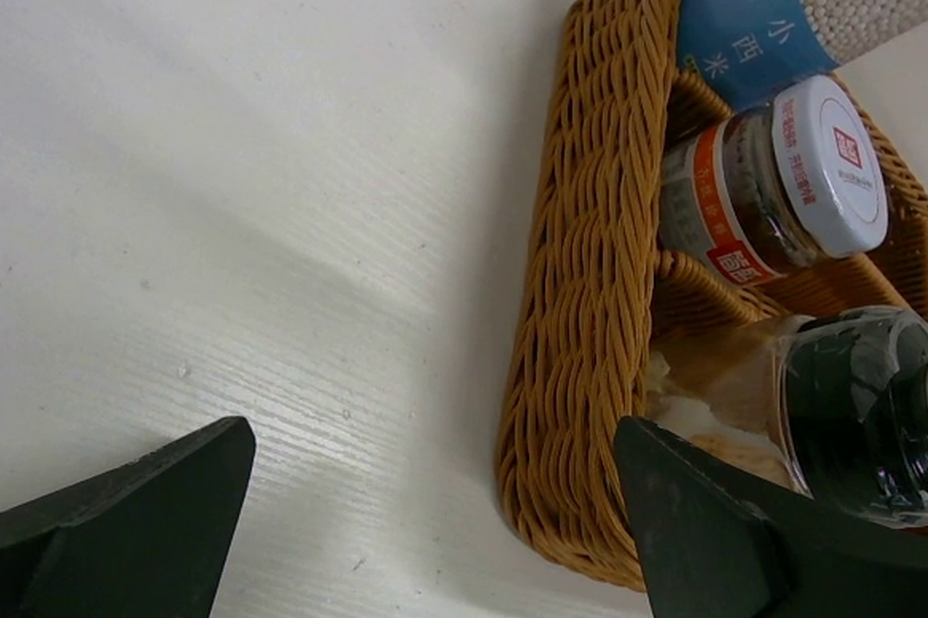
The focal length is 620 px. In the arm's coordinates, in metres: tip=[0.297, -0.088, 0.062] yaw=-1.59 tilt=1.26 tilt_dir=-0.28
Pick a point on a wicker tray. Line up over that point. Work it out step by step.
Wicker tray: at (606, 290)
Spot straight below the gripper: (332, 455)
Gap right in the image ≈ 0.066 m
Gap up in the image ≈ 0.051 m
Image right, in the arm's axes = (cos(yaw), sin(yaw)) = (cos(-1.59), sin(-1.59)) = (-0.019, -1.000)
Image up, in the arm's axes = (-sin(yaw), cos(yaw)) = (1.000, -0.019)
Move = gap right · image right + gap up · image up = 0.066 · (-0.019, -1.000) + 0.051 · (1.000, -0.019) = (0.050, -0.067) m
New position = tip + move = (0.297, -0.088) + (0.050, -0.067) = (0.347, -0.155) m
Length of the move = √(0.050² + (-0.067)²) = 0.084 m
Already lined up (within 0.02 m)? 0.084 ≥ 0.02, so no
